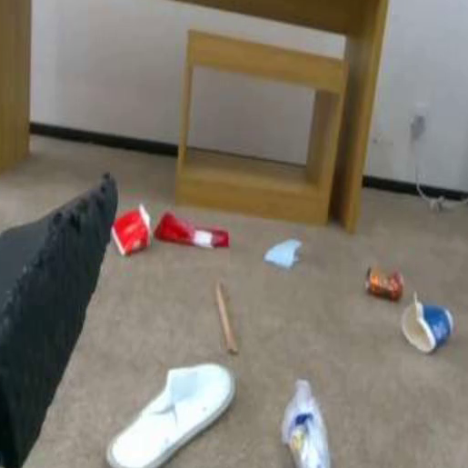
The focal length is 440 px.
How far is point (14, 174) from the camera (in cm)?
156.7
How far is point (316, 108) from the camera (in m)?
1.854
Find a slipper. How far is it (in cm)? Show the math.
Pixel: (197, 394)
Endpoints: (151, 401), (191, 438)
Apparent size = √((191 − 151)² + (438 − 401)²) = 54 px
True size ≈ 8.6 cm
Distance from the camera = focal length × true size / apparent size = 440 × 8.6 / 54 = 70.1 cm
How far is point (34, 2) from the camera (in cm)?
194.1
